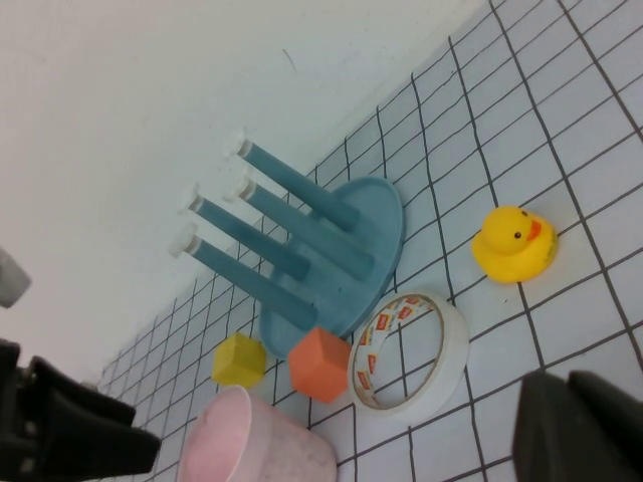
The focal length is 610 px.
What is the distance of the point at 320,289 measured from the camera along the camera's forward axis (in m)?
0.490

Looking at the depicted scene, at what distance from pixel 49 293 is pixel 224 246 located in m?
0.222

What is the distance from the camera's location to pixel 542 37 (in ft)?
1.442

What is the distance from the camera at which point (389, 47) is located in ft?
1.778

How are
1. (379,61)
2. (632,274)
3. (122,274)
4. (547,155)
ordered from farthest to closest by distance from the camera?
(122,274)
(379,61)
(547,155)
(632,274)

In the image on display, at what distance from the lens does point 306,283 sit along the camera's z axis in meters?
0.511

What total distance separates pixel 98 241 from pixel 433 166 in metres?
0.391

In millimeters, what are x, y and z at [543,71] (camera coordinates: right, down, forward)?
(157, -122, 420)

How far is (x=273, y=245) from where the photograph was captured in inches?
19.99

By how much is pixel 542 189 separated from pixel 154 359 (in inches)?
18.84

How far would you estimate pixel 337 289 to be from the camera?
1.552ft

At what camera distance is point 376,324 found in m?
0.406

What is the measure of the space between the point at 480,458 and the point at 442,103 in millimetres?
290

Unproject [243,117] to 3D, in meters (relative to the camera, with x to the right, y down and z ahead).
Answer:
(-0.066, -0.125, 0.578)

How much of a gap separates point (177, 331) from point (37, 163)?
0.226 metres

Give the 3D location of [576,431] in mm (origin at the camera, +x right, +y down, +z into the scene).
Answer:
(38, 27, 89)

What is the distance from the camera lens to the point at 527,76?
0.430 m

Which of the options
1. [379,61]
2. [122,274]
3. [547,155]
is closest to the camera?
[547,155]

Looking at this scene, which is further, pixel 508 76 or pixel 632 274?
pixel 508 76

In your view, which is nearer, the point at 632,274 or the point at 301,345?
the point at 632,274

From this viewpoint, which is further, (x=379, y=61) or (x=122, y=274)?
(x=122, y=274)

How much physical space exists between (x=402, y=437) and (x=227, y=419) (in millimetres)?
112

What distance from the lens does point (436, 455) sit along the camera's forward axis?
331mm
